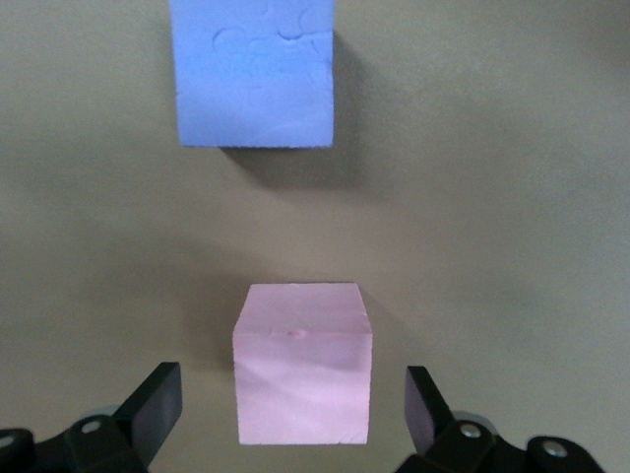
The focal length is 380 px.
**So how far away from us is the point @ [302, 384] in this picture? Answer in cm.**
Around 16.1 cm

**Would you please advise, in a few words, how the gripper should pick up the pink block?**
Grip it gently by opposite sides.

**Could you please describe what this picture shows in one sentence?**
A pink block sits between the two black fingers of a gripper, with a blue block further away on a plain greyish-beige surface.

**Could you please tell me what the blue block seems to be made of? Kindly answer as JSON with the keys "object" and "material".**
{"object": "blue block", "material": "apparently foam"}

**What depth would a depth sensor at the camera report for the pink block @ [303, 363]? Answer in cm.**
Around 15.8 cm

